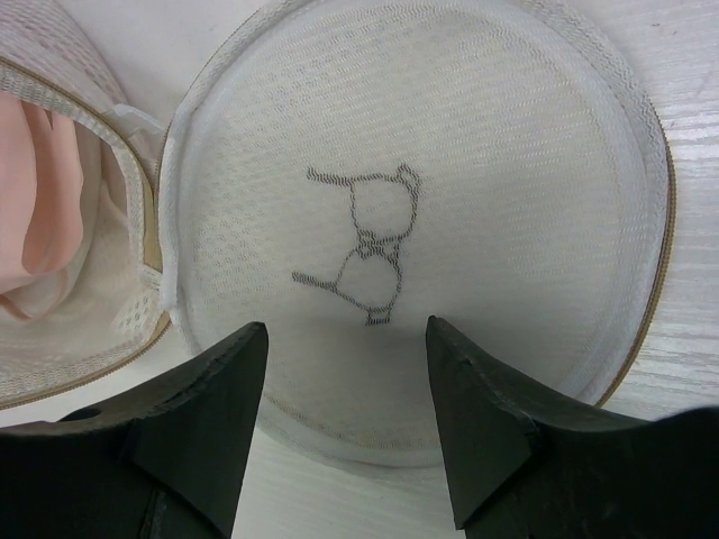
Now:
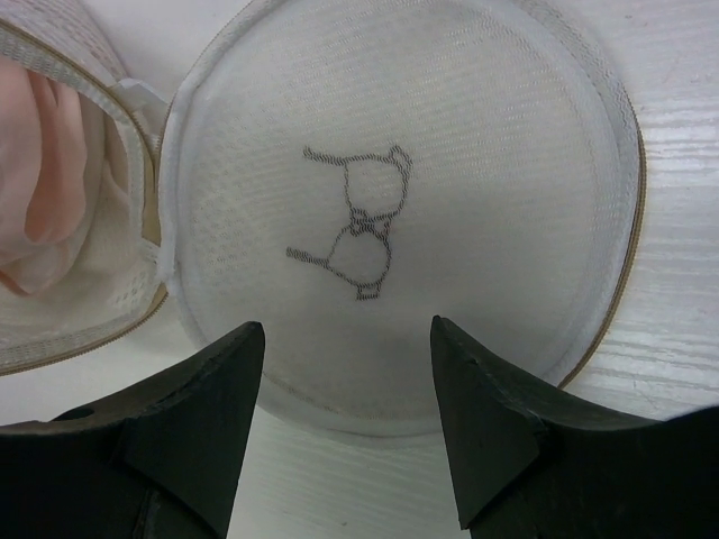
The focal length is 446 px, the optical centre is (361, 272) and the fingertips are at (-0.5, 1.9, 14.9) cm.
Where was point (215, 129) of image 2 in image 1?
[215, 152]
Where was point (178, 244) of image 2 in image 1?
[180, 270]
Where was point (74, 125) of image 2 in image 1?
[68, 149]
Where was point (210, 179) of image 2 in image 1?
[212, 202]
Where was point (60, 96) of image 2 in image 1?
[52, 120]
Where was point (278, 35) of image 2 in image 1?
[277, 53]
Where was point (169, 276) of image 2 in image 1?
[171, 305]
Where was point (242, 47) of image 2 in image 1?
[240, 67]
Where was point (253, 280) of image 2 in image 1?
[258, 305]
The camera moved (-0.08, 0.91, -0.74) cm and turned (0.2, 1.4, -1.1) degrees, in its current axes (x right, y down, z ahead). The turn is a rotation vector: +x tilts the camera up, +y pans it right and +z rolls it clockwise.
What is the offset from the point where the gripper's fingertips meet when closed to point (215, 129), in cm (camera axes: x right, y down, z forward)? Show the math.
In image 1: (215, 152)
Lens distortion: small
With the camera's turn undone = (215, 152) rotated by (-0.2, -1.4, 1.1) degrees = (205, 150)
Shift in y = 150 − 129 = 21 px
Pixels from centre = 150 − 272 = -122 px
Depth = (focal length × move down − pixels from centre × move ahead) ÷ shift = (446 × 0.91 − (-122) × (-0.74)) ÷ 21 = (405.86 − 90.28) ÷ 21 = 315.58 ÷ 21 = 15.0 cm
Right of the camera = (x − centre x) × depth ÷ focal length = (215 − 361) × 15.0 ÷ 446 = -4.9 cm
Down from the camera = (y − centre y) × depth ÷ focal length = (129 − 272) × 15.0 ÷ 446 = -4.8 cm
Offset = (right, down, depth) − fingertips = (-4.9, -4.8, 15.0) − (-0.5, 1.9, 14.9) = (-4.4, -6.7, 0.1) cm
Between the fingers? no
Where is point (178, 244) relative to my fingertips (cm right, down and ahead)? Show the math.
In image 1: (180, 270)
Lens distortion: small
With the camera's turn undone = (180, 270) rotated by (-0.2, -1.4, 1.1) degrees = (167, 268)
Shift in y = 268 − 244 = 24 px
Pixels from centre = 268 − 272 = -4 px
Depth = (focal length × move down − pixels from centre × move ahead) ÷ shift = (446 × 0.91 − (-4) × (-0.74)) ÷ 24 = (405.86 − 2.96) ÷ 24 = 402.9 ÷ 24 = 16.8 cm
Right of the camera = (x − centre x) × depth ÷ focal length = (178 − 361) × 16.8 ÷ 446 = -6.9 cm
Down from the camera = (y − centre y) × depth ÷ focal length = (244 − 272) × 16.8 ÷ 446 = -1.1 cm
Offset = (right, down, depth) − fingertips = (-6.9, -1.1, 16.8) − (-0.5, 1.9, 14.9) = (-6.4, -3.0, 1.9) cm
Between the fingers? no
